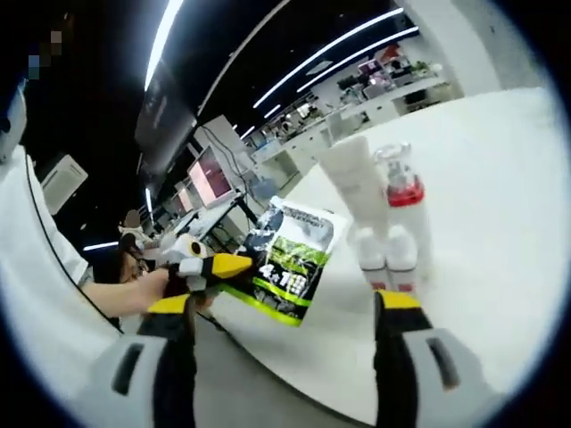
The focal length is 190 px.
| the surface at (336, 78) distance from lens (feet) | 13 |
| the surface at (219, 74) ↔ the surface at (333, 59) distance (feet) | 11 |
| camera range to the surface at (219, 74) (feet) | 9 |
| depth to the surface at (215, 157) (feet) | 2 |
